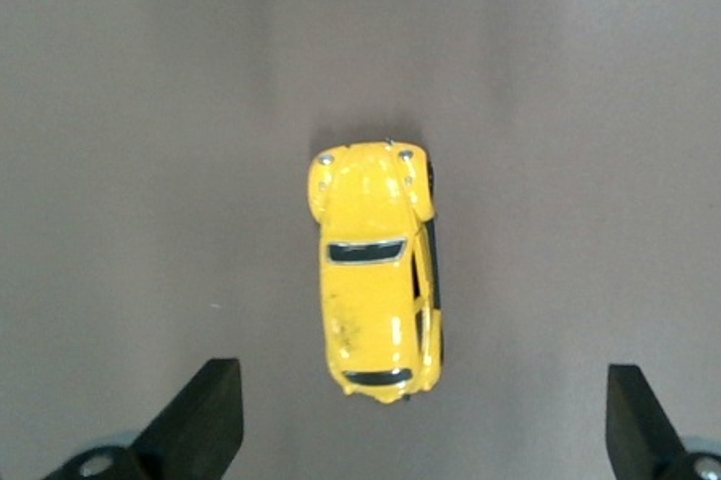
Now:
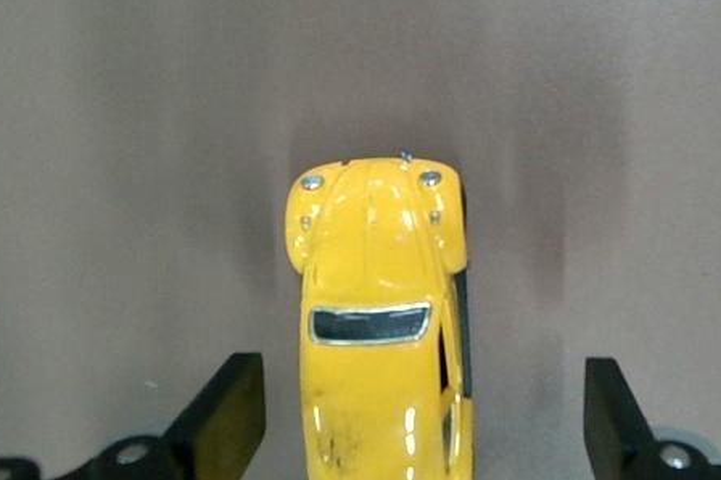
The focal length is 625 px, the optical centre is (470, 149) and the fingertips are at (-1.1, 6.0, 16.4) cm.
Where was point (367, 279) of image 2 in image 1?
[363, 223]
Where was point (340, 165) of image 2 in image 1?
[344, 147]
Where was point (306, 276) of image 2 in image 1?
[323, 223]
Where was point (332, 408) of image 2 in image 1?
[342, 305]
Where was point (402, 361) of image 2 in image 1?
[387, 275]
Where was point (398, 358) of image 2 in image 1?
[384, 272]
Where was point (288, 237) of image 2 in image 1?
[310, 197]
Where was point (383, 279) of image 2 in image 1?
[374, 222]
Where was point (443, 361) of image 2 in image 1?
[415, 277]
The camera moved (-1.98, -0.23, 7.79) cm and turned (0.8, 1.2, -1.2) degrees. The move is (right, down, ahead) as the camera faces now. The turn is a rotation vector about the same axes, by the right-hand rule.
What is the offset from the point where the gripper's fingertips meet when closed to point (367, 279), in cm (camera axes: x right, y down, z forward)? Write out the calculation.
In image 1: (363, 223)
Lens distortion: small
With the camera's turn undone = (363, 223) rotated by (-0.8, -1.2, 1.2) degrees = (348, 230)
Shift in y = 230 − 279 = -49 px
Pixels from centre = 230 − 149 = 81 px
Depth = (focal length × move down − pixels from centre × move ahead) ÷ shift = (625 × (-0.23) − 81 × 7.79) ÷ (-49) = (-143.75 − 630.99) ÷ (-49) = -774.74 ÷ (-49) = 15.8 cm
Right of the camera = (x − centre x) × depth ÷ focal length = (367 − 470) × 15.8 ÷ 625 = -2.6 cm
Down from the camera = (y − centre y) × depth ÷ focal length = (279 − 149) × 15.8 ÷ 625 = 3.3 cm
Offset = (right, down, depth) − fingertips = (-2.6, 3.3, 15.8) − (-1.1, 6.0, 16.4) = (-1.5, -2.7, -0.6) cm
Between the fingers? no
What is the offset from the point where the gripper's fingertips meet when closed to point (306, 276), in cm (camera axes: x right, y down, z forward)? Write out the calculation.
In image 1: (323, 223)
Lens distortion: small
With the camera's turn undone = (323, 223) rotated by (-0.8, -1.2, 1.2) degrees = (307, 229)
Shift in y = 229 − 276 = -47 px
Pixels from centre = 229 − 149 = 80 px
Depth = (focal length × move down − pixels from centre × move ahead) ÷ shift = (625 × (-0.23) − 80 × 7.79) ÷ (-47) = (-143.75 − 623.2) ÷ (-47) = -766.95 ÷ (-47) = 16.3 cm
Right of the camera = (x − centre x) × depth ÷ focal length = (306 − 470) × 16.3 ÷ 625 = -4.3 cm
Down from the camera = (y − centre y) × depth ÷ focal length = (276 − 149) × 16.3 ÷ 625 = 3.3 cm
Offset = (right, down, depth) − fingertips = (-4.3, 3.3, 16.3) − (-1.1, 6.0, 16.4) = (-3.2, -2.7, -0.1) cm
Between the fingers? no
